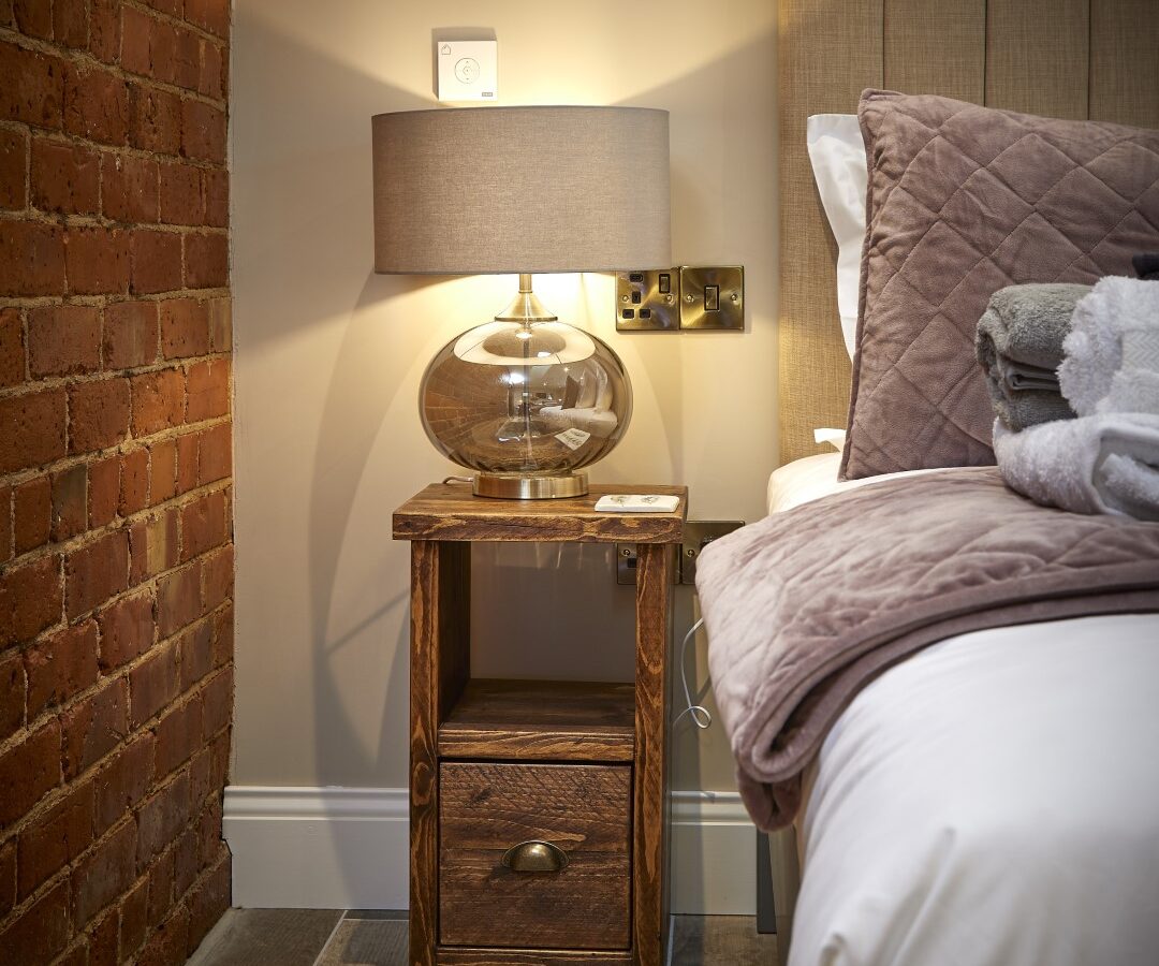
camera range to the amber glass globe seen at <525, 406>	89.9 in
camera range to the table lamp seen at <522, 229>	86.6 in
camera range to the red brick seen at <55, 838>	81.8 in
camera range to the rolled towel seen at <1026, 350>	69.0 in
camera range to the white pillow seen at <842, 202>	93.3 in
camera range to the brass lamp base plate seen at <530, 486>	91.1 in
